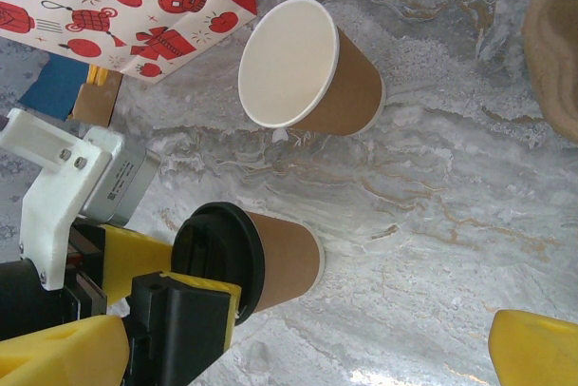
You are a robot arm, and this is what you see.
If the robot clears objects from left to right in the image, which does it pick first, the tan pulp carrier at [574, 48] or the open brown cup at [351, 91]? the open brown cup
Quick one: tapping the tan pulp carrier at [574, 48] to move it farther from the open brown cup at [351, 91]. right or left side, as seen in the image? left
